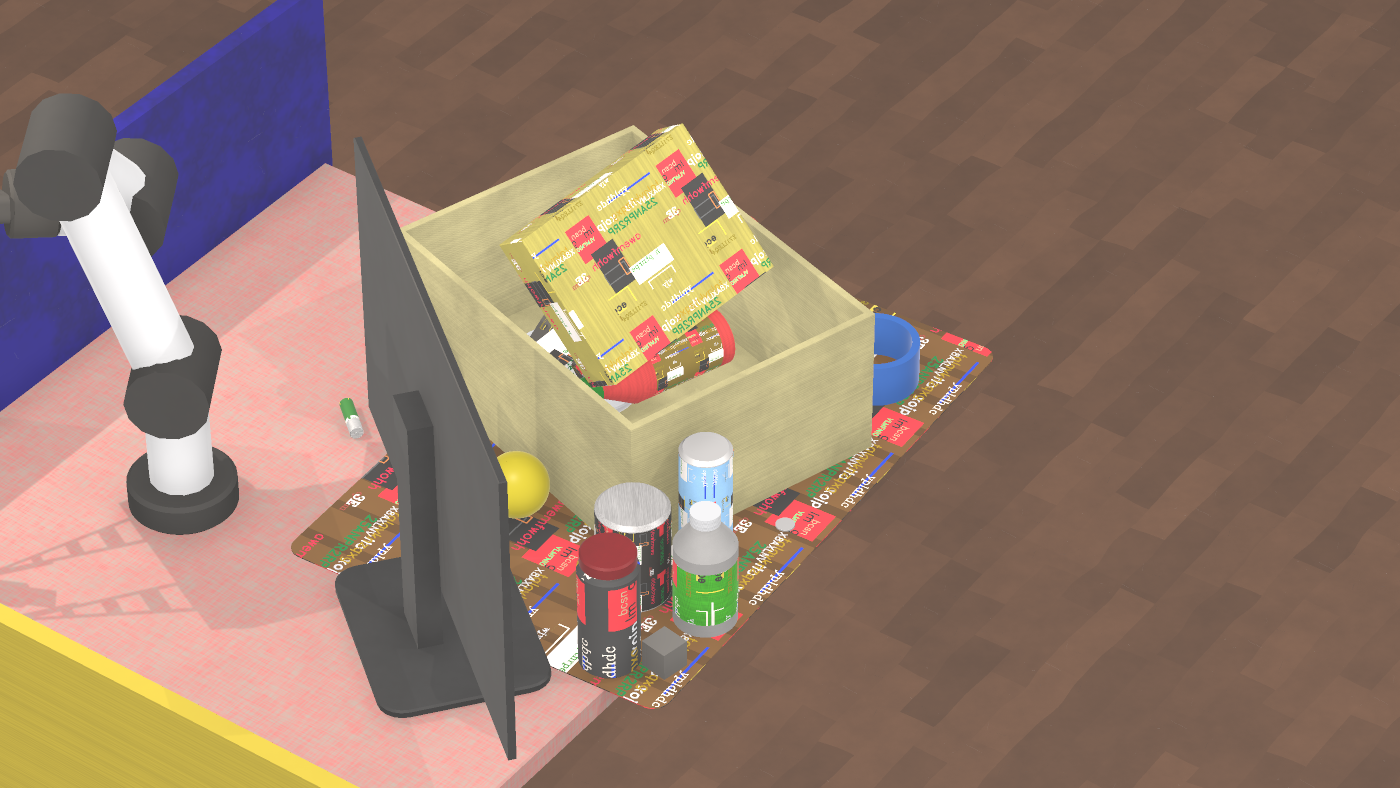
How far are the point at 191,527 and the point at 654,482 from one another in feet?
1.53

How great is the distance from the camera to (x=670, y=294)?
474.8 centimetres

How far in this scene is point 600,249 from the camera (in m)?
4.72

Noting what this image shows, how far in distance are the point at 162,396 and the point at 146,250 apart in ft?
0.49

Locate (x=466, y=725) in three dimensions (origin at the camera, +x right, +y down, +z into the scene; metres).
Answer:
(-0.220, 0.313, 4.527)

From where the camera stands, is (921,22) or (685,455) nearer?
(685,455)

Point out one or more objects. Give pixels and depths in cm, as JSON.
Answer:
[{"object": "battery", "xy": [351, 418], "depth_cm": 486.1}, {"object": "box", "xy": [636, 256], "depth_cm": 473.5}]

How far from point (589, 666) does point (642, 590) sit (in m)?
0.10

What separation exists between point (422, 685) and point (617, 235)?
0.50 meters

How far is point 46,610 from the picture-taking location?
15.272 feet

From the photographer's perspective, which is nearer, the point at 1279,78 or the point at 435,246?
the point at 435,246

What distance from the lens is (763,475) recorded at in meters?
4.76

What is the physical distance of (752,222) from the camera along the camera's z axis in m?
4.86

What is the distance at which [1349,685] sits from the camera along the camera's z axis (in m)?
5.48

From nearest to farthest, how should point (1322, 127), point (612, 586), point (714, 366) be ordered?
point (612, 586)
point (714, 366)
point (1322, 127)

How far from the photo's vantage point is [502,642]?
14.104 ft

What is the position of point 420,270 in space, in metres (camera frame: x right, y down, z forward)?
(-0.281, -0.124, 4.834)

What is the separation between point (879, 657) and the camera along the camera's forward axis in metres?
5.52
